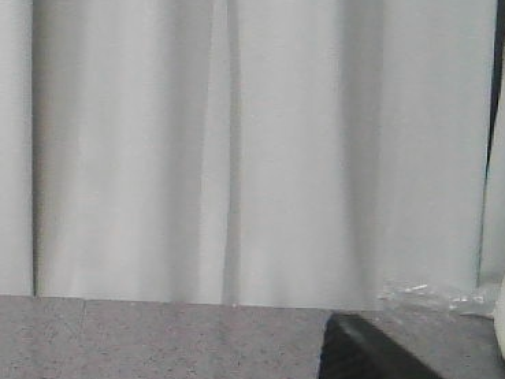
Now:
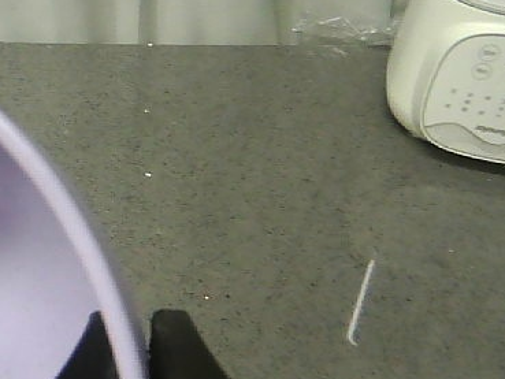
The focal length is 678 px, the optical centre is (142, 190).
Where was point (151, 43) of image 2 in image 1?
[235, 303]
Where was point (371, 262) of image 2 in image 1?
out of view
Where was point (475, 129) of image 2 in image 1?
out of view
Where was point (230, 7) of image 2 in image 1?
[315, 270]
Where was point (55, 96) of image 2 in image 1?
[146, 352]
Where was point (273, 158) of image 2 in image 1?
out of view
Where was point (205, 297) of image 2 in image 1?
out of view
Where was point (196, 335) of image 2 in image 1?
on the gripper
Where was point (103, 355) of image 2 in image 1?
on the gripper
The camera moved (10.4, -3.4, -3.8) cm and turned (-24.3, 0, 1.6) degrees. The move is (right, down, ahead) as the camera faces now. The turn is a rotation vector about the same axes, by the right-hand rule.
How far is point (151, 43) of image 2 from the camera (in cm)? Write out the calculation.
Match in image 1: (235, 303)
Lens distortion: small
With the camera's turn undone = (235, 303) rotated by (24.3, 0, -1.6) degrees = (236, 8)
Shift in x = 236 - 151 = 85 px
Pixels from centre = 236 - 142 = 94 px
Depth = (focal length * move right - pixels from centre * move ahead) / shift = (678 * 10.4 - 94 * (-3.8)) / 85 = (7051.2 - (-357.2)) / 85 = 7408.4 / 85 = 87.2 cm
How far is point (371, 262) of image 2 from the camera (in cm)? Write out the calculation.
Match in image 1: out of view, so can't triangulate
Depth ~ 58.9 cm
